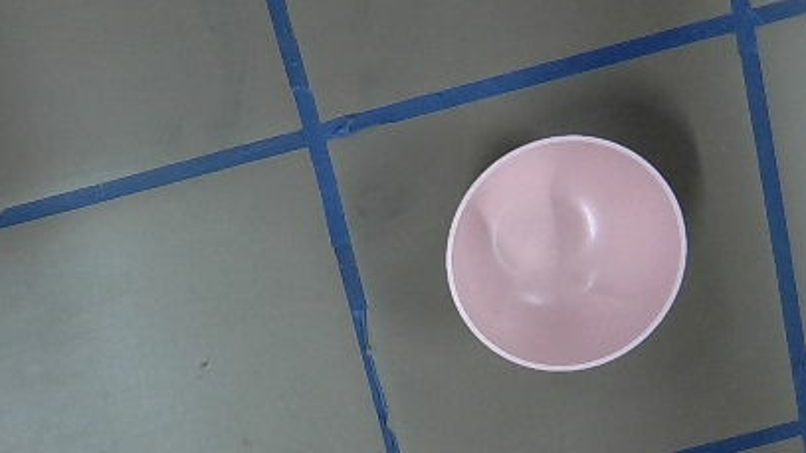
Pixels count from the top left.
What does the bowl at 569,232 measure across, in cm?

12.3

